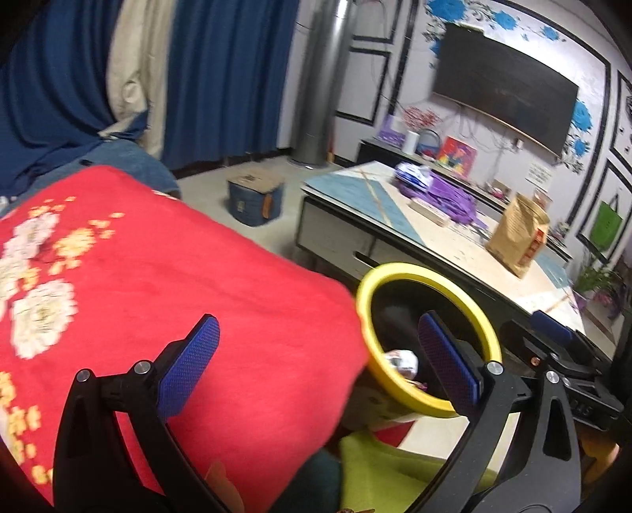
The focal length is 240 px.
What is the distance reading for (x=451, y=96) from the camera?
146.4 centimetres

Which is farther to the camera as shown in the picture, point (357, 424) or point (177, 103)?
point (177, 103)

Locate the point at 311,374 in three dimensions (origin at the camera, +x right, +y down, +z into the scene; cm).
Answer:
(-0.4, 9.9, 17.7)

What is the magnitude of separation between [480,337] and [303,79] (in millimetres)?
2468

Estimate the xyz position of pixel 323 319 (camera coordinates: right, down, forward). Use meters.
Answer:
(0.007, 0.065, 0.223)

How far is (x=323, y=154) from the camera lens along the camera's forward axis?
7.565 ft

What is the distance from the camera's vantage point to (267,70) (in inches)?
63.25

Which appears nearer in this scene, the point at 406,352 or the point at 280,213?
the point at 406,352

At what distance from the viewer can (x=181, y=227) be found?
0.287 meters

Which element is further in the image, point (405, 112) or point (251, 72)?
point (405, 112)

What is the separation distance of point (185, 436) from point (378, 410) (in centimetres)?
27.6

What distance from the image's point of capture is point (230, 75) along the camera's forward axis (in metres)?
1.439

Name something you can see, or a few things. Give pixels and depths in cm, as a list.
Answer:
- red flowered blanket (138,276): 21.0 cm

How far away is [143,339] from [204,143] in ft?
6.259

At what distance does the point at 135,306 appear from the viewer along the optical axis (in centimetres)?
18.2

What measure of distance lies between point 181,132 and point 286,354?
1.868 meters

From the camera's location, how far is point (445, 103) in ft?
5.143

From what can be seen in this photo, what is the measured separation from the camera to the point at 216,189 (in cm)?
164.5
